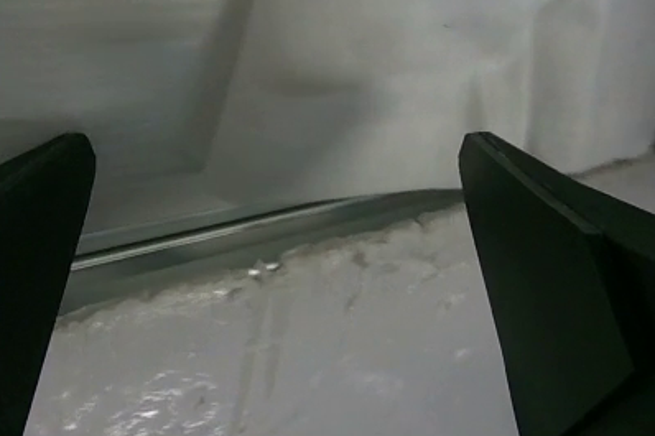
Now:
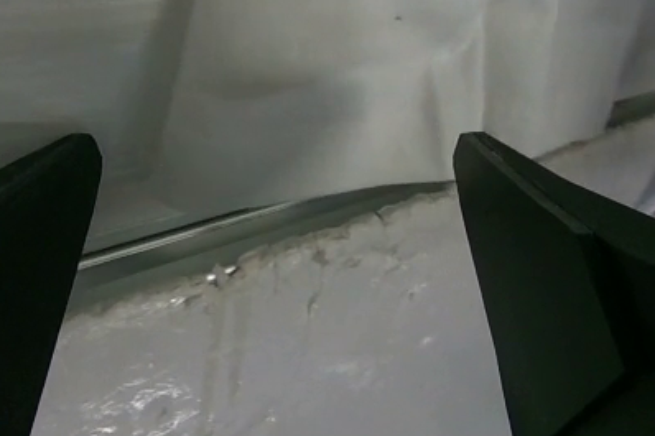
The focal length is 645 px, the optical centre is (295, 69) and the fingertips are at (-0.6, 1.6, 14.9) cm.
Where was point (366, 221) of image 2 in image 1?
[406, 227]
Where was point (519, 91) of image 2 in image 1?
[565, 105]
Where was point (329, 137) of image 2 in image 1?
[375, 140]
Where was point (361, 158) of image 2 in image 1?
[403, 162]
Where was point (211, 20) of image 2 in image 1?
[269, 21]
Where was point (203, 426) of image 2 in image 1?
[238, 420]
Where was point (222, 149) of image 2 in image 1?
[271, 147]
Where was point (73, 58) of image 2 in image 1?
[136, 53]
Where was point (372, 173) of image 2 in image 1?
[414, 177]
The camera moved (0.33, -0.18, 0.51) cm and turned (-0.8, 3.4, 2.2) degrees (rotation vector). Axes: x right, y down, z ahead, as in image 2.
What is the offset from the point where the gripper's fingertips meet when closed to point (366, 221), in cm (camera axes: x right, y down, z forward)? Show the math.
In image 1: (406, 227)
Lens distortion: small
Corrected for the turn = (406, 227) rotated by (0.8, -3.4, -2.2) degrees = (372, 213)
Parallax in y = 213 - 221 = -8 px, too small to triangulate
Depth ≈ 22.1 cm
Right of the camera = (x - centre x) × depth / focal length = (366 - 295) × 22.1 / 645 = 2.4 cm
Down from the camera = (y - centre y) × depth / focal length = (221 - 69) × 22.1 / 645 = 5.2 cm
From the fingertips = (right, down, depth) - fingertips = (2.4, 5.2, 22.1) - (-0.6, 1.6, 14.9) = (3.0, 3.6, 7.2) cm
Is that point where the fingertips would close? no
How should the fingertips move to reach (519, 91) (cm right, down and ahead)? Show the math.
In image 1: (565, 105)
Lens distortion: small
Corrected for the turn = (565, 105) rotated by (0.8, -3.4, -2.2) degrees = (522, 86)
Parallax in y = 86 - 91 = -5 px, too small to triangulate
Depth ≈ 23.8 cm
Right of the camera = (x - centre x) × depth / focal length = (519 - 295) × 23.8 / 645 = 8.3 cm
Down from the camera = (y - centre y) × depth / focal length = (91 - 69) × 23.8 / 645 = 0.8 cm
From the fingertips = (right, down, depth) - fingertips = (8.3, 0.8, 23.8) - (-0.6, 1.6, 14.9) = (8.9, -0.8, 8.9) cm
Is that point where the fingertips would close? no
